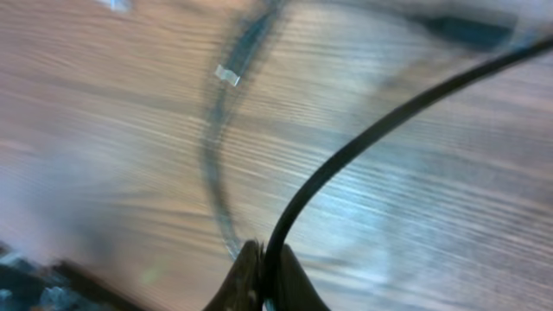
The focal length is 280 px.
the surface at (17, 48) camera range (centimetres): 26
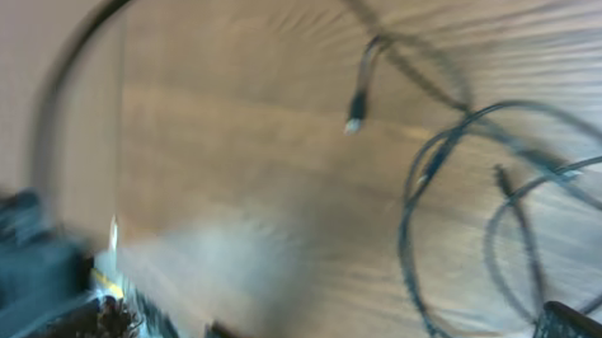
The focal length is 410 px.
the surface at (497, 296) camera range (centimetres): 36
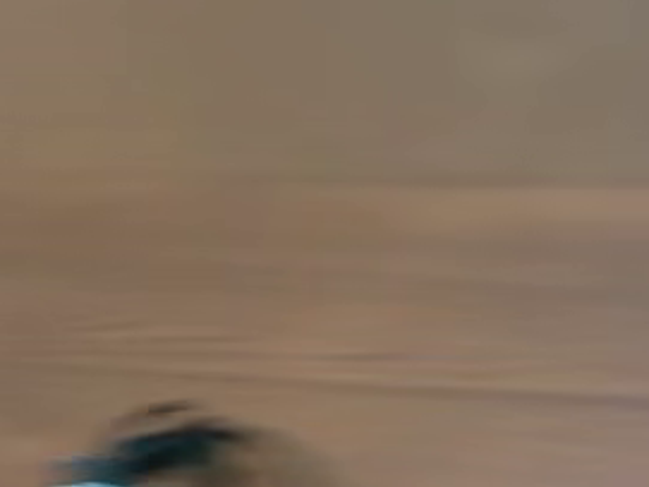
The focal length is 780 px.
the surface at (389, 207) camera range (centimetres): 65
